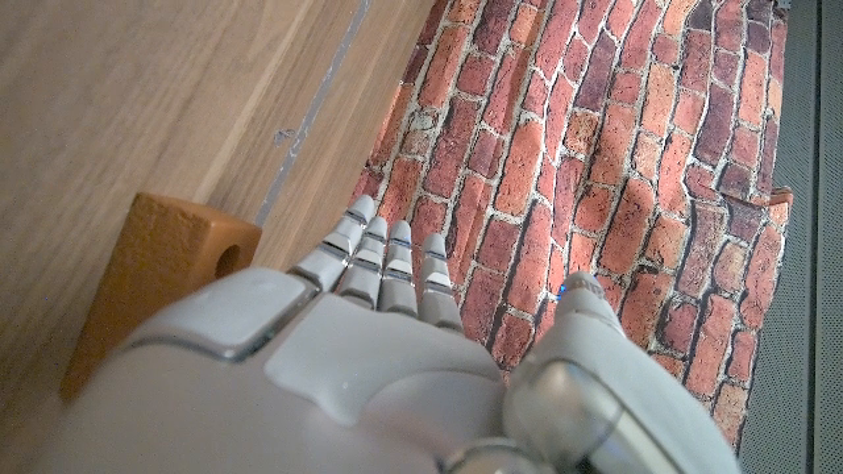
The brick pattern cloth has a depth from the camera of 60.1 centimetres.
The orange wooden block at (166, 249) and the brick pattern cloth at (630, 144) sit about 73.8 centimetres from each other.
